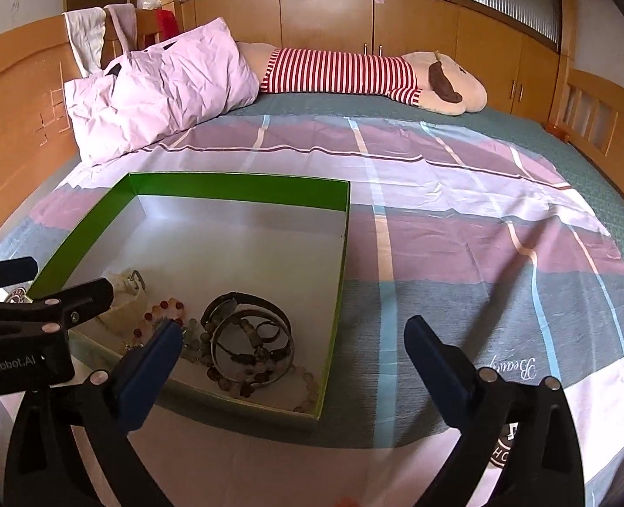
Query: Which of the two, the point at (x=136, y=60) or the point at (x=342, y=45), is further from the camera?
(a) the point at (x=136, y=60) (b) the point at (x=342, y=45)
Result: b
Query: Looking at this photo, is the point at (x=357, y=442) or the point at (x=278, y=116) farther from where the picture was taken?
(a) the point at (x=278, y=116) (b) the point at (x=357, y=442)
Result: a
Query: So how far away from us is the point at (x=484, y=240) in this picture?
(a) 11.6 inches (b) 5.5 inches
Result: a
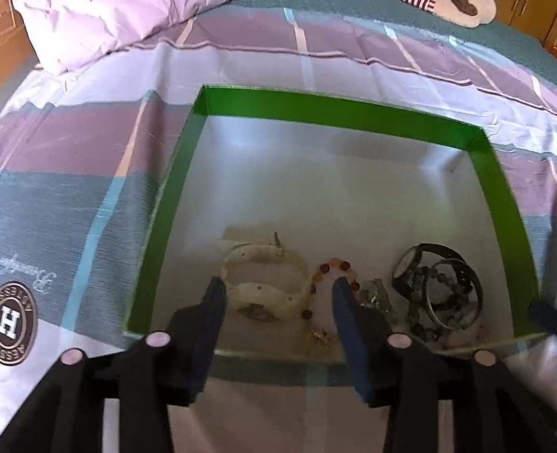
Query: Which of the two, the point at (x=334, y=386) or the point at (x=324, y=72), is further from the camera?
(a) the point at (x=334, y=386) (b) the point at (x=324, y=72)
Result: b
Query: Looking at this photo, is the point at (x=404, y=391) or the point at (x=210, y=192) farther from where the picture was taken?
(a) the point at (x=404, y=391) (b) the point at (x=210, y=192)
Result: b
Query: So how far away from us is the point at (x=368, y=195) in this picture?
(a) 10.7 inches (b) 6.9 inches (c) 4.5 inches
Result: a
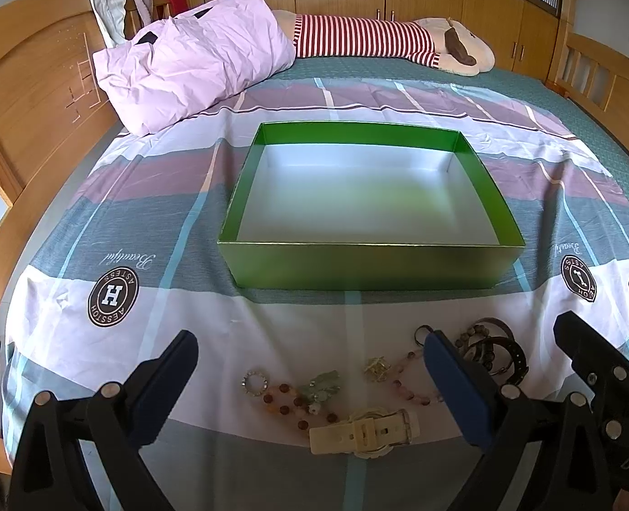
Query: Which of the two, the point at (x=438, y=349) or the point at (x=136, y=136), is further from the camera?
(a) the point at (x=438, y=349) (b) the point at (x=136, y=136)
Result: b
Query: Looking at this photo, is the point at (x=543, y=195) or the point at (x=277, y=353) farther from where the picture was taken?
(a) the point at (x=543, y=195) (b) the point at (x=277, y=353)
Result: a
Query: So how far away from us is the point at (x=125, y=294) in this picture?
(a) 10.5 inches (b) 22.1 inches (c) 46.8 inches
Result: a
